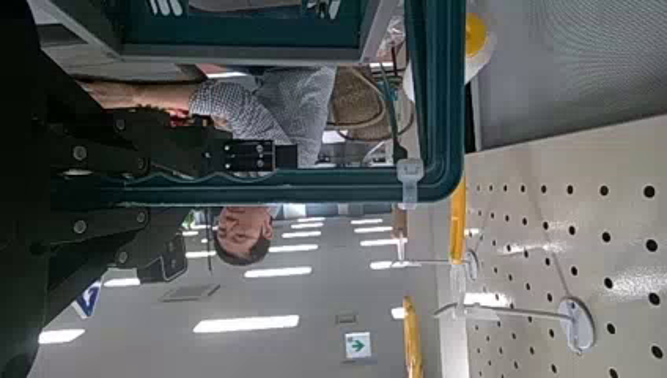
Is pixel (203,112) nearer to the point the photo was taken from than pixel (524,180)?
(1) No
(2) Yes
1
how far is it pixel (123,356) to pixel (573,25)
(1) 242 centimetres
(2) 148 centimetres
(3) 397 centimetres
3
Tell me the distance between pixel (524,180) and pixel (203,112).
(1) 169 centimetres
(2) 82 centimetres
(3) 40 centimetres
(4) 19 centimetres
2
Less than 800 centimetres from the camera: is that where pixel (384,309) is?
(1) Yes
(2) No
1
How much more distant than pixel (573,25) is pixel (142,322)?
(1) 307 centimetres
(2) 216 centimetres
1
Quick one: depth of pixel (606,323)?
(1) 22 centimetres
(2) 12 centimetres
1
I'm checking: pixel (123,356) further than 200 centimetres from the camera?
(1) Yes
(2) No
1
